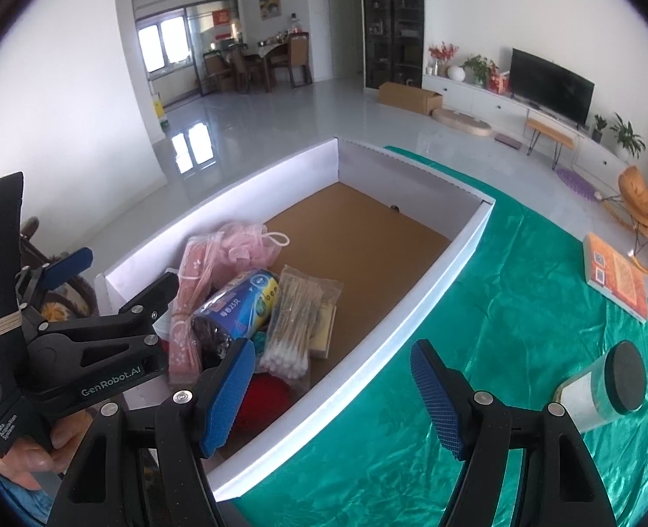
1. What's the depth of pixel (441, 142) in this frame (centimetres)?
About 193.0 cm from the camera.
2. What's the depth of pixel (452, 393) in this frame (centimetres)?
About 7.3 cm from the camera.
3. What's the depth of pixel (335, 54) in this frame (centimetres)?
About 331.6 cm from the camera.
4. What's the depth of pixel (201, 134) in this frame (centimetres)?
About 253.0 cm from the camera.
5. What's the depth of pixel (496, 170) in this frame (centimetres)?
About 164.8 cm from the camera.
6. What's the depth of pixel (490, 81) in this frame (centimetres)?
About 188.5 cm from the camera.
